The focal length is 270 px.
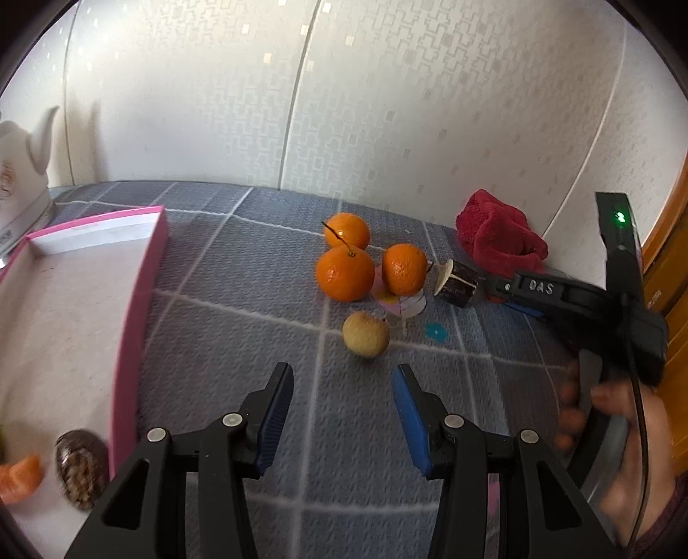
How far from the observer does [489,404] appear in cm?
15.4

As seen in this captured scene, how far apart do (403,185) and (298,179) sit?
0.412 feet

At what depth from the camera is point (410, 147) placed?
0.256 m

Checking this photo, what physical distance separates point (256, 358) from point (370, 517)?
0.351ft

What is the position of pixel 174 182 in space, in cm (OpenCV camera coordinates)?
(-21.1, -14.7, 26.0)

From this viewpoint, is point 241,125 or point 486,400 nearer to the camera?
point 486,400

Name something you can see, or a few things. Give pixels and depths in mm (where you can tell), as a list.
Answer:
- carrot [19, 475]
- white kettle [21, 180]
- towel [499, 236]: 219 mm
- pink-rimmed tray [133, 301]: 114 mm
- small tan round fruit [365, 333]: 149 mm
- dark passion fruit [81, 468]

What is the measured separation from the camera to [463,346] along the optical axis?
186mm

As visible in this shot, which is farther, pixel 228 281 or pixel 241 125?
pixel 241 125

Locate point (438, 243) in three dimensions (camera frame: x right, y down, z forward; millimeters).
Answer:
(111, -65, 285)

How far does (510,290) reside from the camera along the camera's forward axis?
0.158m

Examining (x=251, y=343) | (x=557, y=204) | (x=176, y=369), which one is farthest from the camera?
(x=557, y=204)

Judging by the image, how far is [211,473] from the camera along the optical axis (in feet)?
0.161

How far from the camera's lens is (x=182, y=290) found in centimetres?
16.1

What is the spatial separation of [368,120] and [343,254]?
17.6 centimetres

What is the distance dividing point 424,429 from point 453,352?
12.0 cm

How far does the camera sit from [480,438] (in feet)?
0.212

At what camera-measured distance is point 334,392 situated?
0.141 metres
